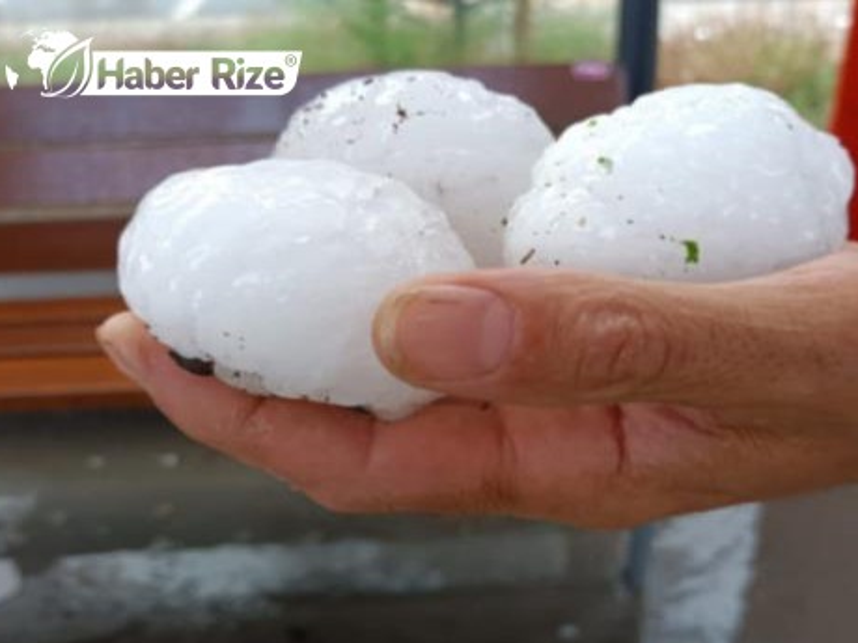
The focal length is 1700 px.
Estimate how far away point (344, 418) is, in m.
0.260
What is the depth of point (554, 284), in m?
0.213
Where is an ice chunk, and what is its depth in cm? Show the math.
Pixel: (284, 273)
Opposite edges: (120, 254), (467, 269)
Size in the image = √((467 − 120)² + (269 − 254)²) = 347 px
Actual size ≈ 5.3 cm
Depth = focal length × actual size / size in the image = 1700 × 5.3 / 347 = 26.0 cm
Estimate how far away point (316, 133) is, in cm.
29.9
